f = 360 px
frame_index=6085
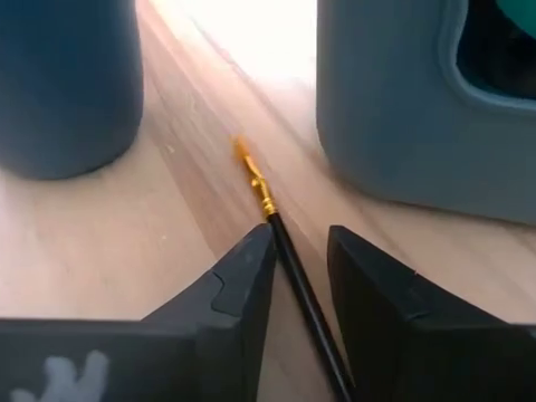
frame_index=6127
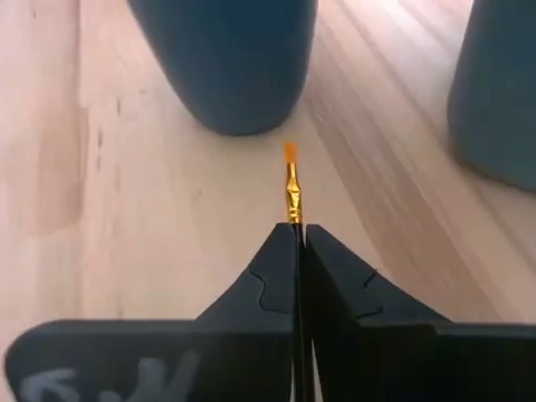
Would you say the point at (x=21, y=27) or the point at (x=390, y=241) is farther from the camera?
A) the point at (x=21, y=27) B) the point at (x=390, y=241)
A
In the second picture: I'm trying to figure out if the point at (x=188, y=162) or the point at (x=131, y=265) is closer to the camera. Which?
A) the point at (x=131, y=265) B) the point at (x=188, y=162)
A
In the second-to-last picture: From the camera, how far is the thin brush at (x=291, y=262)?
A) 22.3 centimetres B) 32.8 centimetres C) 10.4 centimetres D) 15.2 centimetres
C
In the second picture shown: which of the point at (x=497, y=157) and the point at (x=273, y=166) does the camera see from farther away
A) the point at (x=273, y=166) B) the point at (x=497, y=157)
A
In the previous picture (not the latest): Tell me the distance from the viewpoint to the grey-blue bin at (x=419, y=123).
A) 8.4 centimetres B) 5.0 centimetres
A
